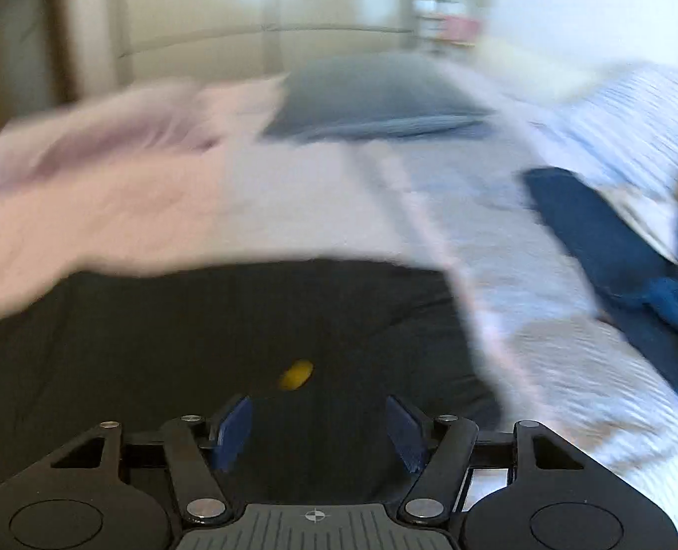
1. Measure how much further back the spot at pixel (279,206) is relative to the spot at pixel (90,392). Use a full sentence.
With the spot at pixel (90,392) set to zero depth, the spot at pixel (279,206) sits at 25.3 cm.
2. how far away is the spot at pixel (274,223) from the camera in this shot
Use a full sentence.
Along the camera's viewing axis, the spot at pixel (274,223) is 42.1 cm out.
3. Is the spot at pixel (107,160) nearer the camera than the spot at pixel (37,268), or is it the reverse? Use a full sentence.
Of the spot at pixel (107,160) and the spot at pixel (37,268), the lower depth value goes to the spot at pixel (37,268).
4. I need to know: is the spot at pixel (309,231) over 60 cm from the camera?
No
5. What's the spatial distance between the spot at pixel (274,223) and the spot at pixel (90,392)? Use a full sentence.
As the crow flies, the spot at pixel (274,223) to the spot at pixel (90,392) is 27.7 cm.
